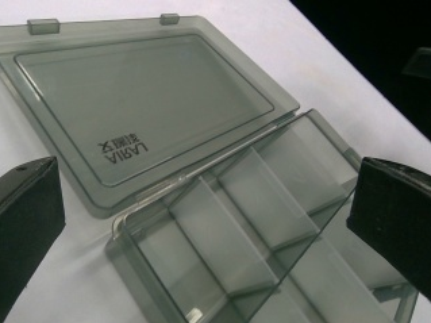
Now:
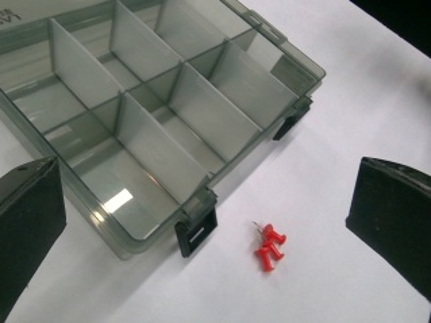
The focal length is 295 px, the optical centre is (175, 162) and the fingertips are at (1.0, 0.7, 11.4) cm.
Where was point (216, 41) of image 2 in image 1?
[330, 190]
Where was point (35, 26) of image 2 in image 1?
[180, 182]
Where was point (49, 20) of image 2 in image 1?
[196, 178]
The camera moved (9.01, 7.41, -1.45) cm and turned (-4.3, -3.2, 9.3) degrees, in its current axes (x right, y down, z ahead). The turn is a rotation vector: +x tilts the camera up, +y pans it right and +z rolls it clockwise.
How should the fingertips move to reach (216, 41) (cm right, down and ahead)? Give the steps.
Match in image 1: (330, 190)
Lens distortion: small
Corrected for the turn = (330, 190) rotated by (4.3, 3.2, -9.3) degrees = (352, 141)
Shift in x = 352 − 216 = 136 px
Pixels from centre = 352 − 175 = 177 px
Depth = (focal length × move right − pixels from centre × move ahead) / shift = (295 × 9.01 − 177 × (-1.45)) / 136 = (2657.95 − (-256.65)) / 136 = 2914.6 / 136 = 21.4 cm
Right of the camera = (x − centre x) × depth / focal length = (216 − 175) × 21.4 / 295 = 3.0 cm
Down from the camera = (y − centre y) × depth / focal length = (41 − 162) × 21.4 / 295 = -8.8 cm
From the fingertips = (right, down, depth) − fingertips = (3.0, -8.8, 21.4) − (1.0, 0.7, 11.4) = (2.0, -9.5, 10.0) cm
Between the fingers? no
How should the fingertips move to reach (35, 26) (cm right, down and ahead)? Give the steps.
Match in image 1: (180, 182)
Lens distortion: small
Corrected for the turn = (180, 182) rotated by (4.3, 3.2, -9.3) degrees = (198, 158)
Shift in x = 198 − 35 = 163 px
Pixels from centre = 198 − 175 = 23 px
Depth = (focal length × move right − pixels from centre × move ahead) / shift = (295 × 9.01 − 23 × (-1.45)) / 163 = (2657.95 − (-33.35)) / 163 = 2691.3 / 163 = 16.5 cm
Right of the camera = (x − centre x) × depth / focal length = (35 − 175) × 16.5 / 295 = -7.8 cm
Down from the camera = (y − centre y) × depth / focal length = (26 − 162) × 16.5 / 295 = -7.6 cm
From the fingertips = (right, down, depth) − fingertips = (-7.8, -7.6, 16.5) − (1.0, 0.7, 11.4) = (-8.8, -8.3, 5.1) cm
Between the fingers? no
